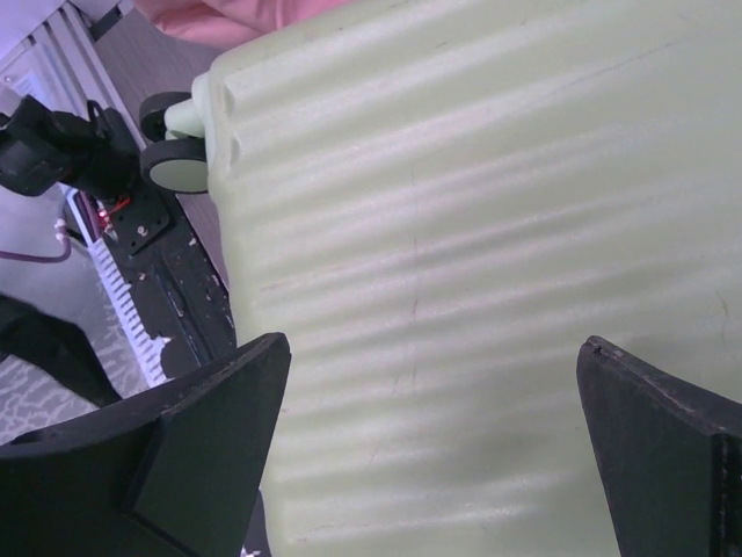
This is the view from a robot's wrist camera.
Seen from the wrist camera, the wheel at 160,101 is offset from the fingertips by 171 millimetres left.
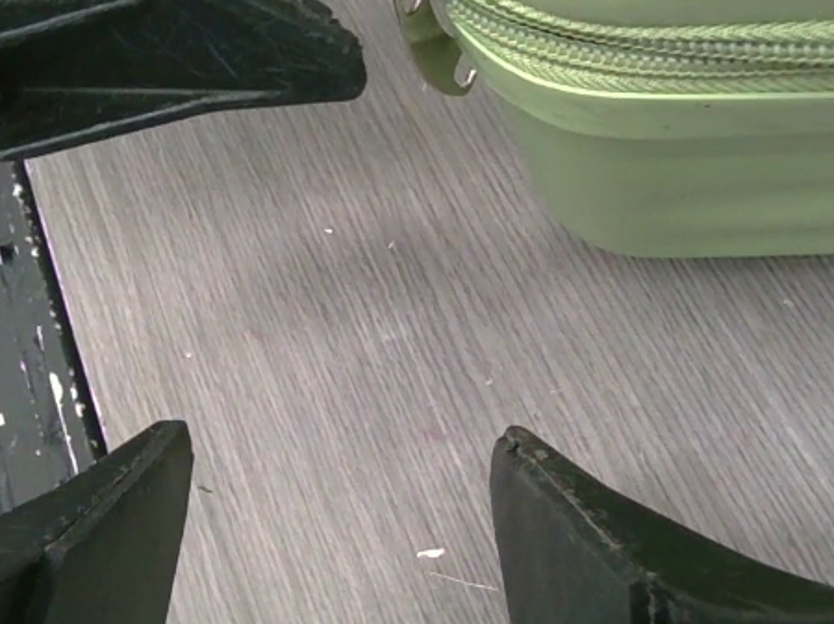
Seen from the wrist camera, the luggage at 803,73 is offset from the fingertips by 65 millimetres right.
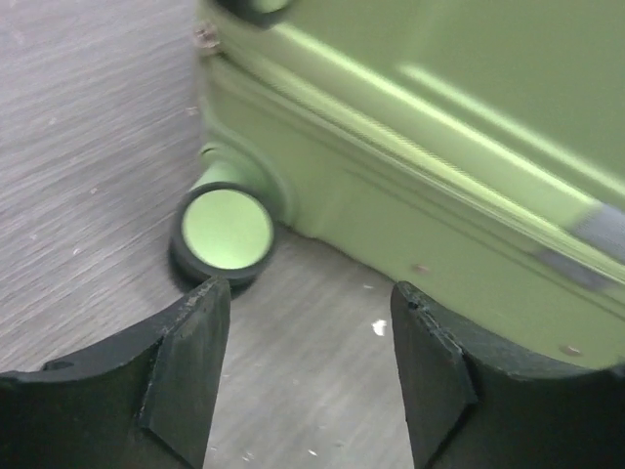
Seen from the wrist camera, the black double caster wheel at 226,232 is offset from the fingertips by 43 millimetres left.
